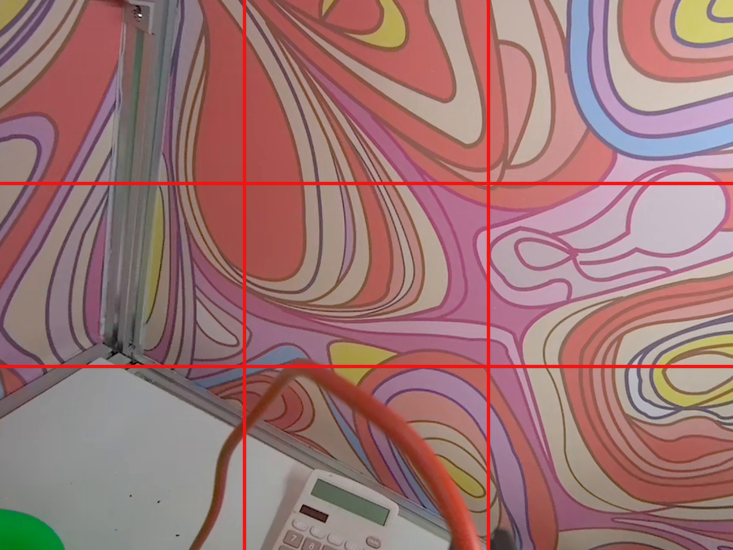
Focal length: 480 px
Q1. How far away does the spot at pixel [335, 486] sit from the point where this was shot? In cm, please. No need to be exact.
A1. 62 centimetres

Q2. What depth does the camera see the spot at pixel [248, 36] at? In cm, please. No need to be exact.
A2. 56 centimetres

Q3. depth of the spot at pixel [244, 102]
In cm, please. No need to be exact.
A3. 59 centimetres

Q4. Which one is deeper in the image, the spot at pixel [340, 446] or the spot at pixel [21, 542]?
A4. the spot at pixel [340, 446]

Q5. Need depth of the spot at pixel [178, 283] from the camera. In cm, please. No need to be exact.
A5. 74 centimetres

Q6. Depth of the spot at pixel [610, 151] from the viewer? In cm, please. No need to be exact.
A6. 43 centimetres

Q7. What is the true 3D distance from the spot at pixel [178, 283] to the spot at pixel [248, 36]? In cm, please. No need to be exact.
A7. 33 centimetres

